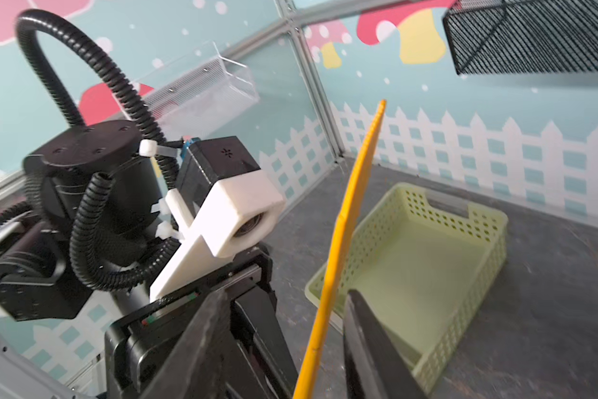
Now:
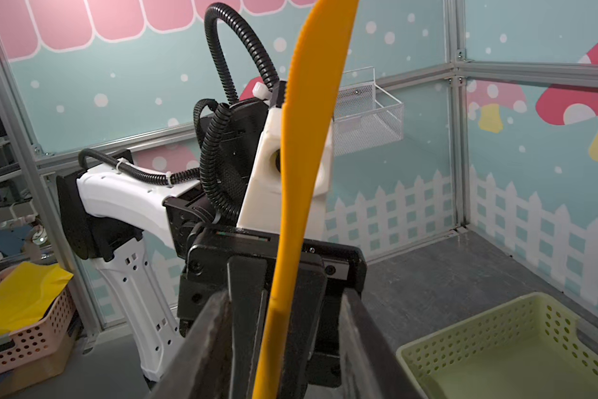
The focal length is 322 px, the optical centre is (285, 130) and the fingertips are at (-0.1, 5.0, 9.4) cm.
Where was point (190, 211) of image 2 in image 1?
[4, 262]
